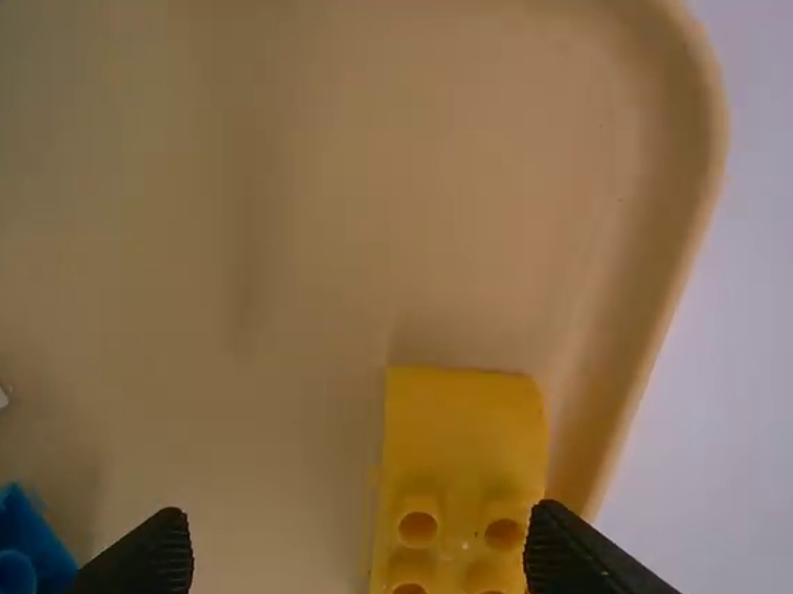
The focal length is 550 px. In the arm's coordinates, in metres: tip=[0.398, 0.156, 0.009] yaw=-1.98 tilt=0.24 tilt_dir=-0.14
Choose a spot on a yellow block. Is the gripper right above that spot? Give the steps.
Yellow block: at (465, 446)
Where the gripper would land: (364, 492)
Gap right in the picture: about 0.019 m
Gap up in the picture: about 0.011 m
Picture right, in the arm's axes = (cos(yaw), sin(yaw)) = (cos(-1.98), sin(-1.98)) = (-0.398, -0.917)
Picture up, in the arm's axes = (-sin(yaw), cos(yaw)) = (0.917, -0.398)
Move = gap right * picture right + gap up * picture up = 0.019 * (-0.398, -0.917) + 0.011 * (0.917, -0.398) = (0.003, -0.022) m
Goal = tip + move = (0.398, 0.156) + (0.003, -0.022) = (0.401, 0.134) m
Length of the move = sqrt(0.003^2 + (-0.022)^2) = 0.022 m
Lined up (within 0.02 m)? 0.022 >= 0.02, so no
